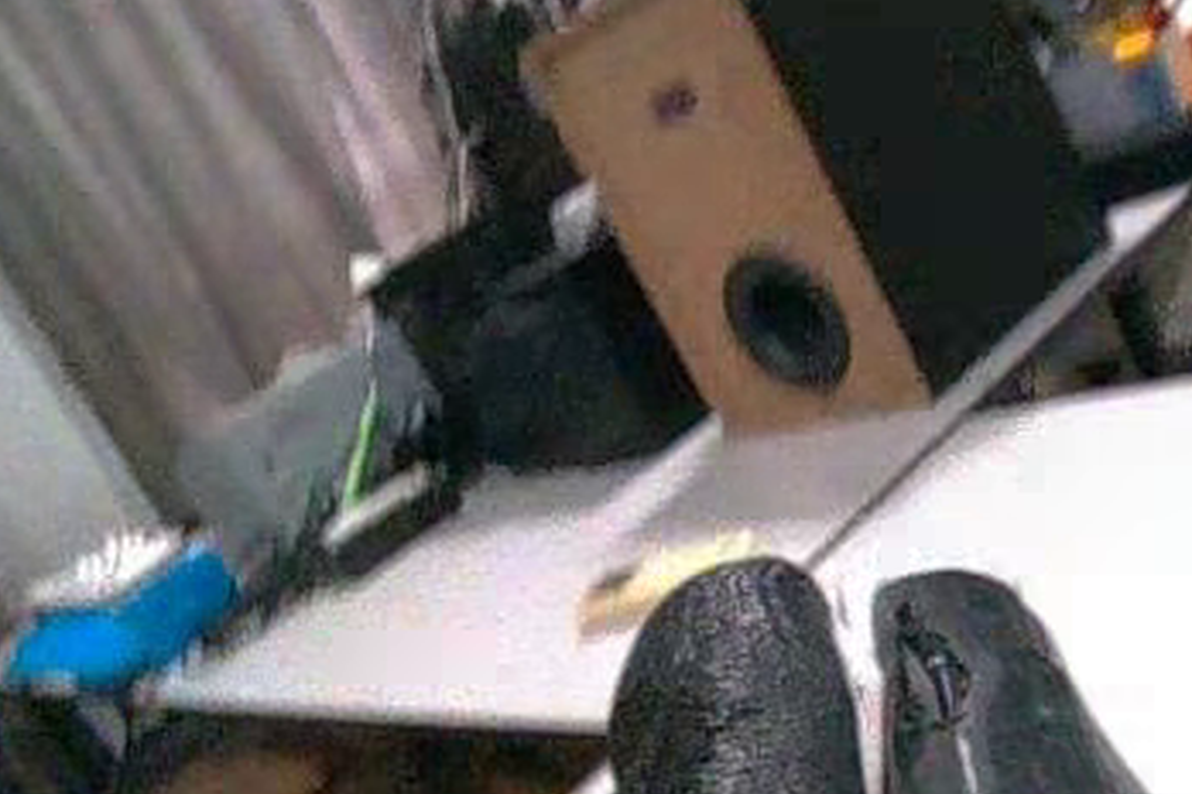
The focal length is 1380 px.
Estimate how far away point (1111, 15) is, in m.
1.165
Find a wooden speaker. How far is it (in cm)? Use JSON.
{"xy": [810, 118], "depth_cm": 84.1}
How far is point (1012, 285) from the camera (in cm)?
95.1
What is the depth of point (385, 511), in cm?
123.6
